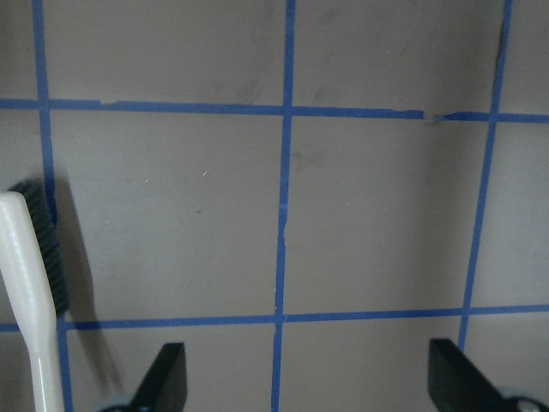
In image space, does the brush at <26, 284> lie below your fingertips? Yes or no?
No.
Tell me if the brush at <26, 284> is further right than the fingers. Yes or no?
no
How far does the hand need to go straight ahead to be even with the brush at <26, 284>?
Approx. 8.8 inches.
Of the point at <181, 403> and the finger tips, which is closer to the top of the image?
The finger tips.
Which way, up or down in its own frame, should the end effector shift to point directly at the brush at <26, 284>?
Down.
